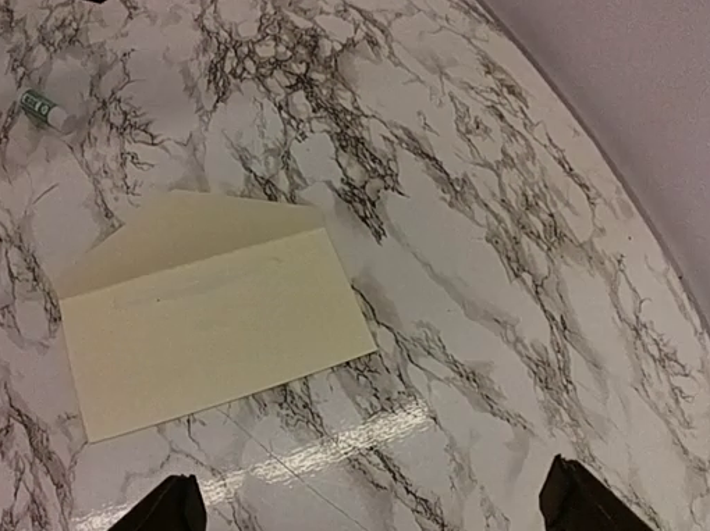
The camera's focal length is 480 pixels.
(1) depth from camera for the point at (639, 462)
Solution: Depth: 0.350 meters.
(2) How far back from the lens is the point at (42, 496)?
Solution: The point at (42, 496) sits about 0.253 meters away.
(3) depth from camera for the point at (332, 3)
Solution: About 0.540 meters.
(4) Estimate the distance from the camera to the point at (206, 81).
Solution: That's 0.440 meters.
